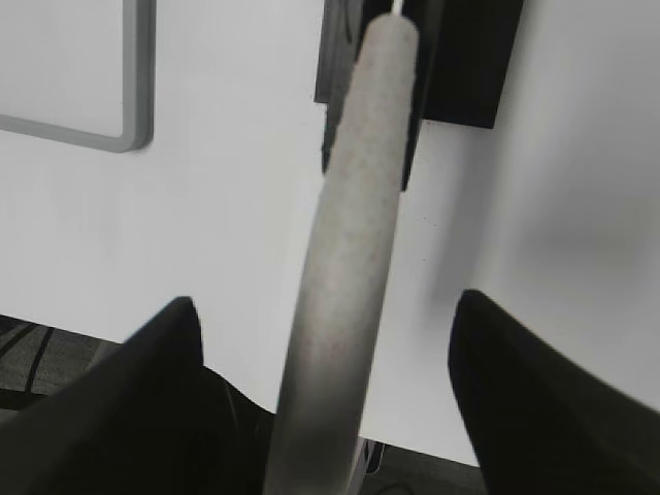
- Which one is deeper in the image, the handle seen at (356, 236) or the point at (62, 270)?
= point at (62, 270)
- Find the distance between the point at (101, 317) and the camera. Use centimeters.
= 30.1
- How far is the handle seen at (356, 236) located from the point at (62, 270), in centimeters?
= 25.7
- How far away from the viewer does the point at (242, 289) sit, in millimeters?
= 274
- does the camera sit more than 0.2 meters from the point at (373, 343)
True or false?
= false
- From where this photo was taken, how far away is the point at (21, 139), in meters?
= 0.267
